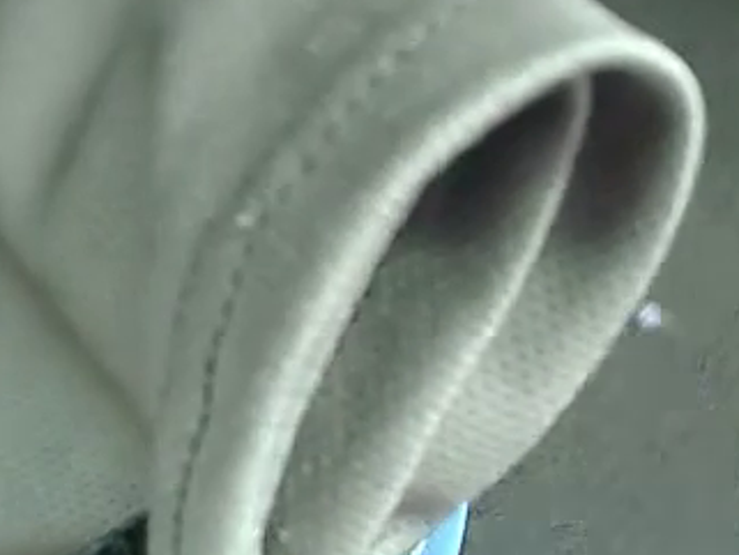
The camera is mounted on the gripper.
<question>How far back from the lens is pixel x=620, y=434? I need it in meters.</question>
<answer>It's roughly 0.277m from the lens.</answer>
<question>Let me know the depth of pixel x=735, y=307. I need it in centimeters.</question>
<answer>Depth: 29.7cm.</answer>
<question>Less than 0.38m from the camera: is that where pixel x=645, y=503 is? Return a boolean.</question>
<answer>true</answer>
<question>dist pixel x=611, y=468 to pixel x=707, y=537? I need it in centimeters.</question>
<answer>Approximately 3.6cm.</answer>
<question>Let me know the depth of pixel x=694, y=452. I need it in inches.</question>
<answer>Around 11.3in.</answer>
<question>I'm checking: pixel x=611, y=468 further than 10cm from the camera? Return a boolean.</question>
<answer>true</answer>
